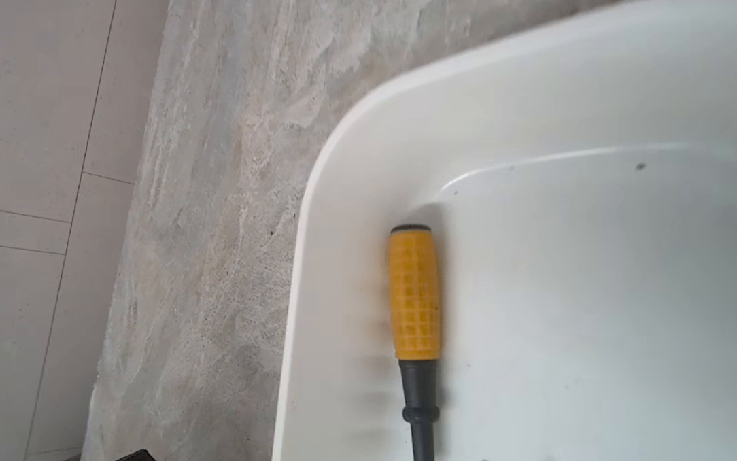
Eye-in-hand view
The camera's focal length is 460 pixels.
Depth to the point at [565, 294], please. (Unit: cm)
18.3
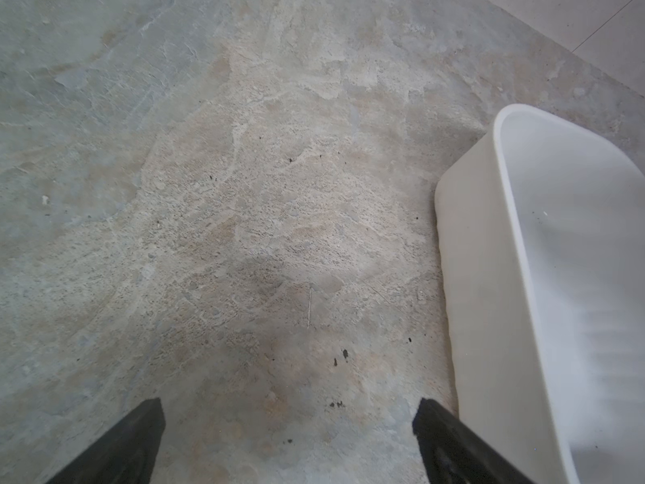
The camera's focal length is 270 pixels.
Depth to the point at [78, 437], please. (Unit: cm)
10.7
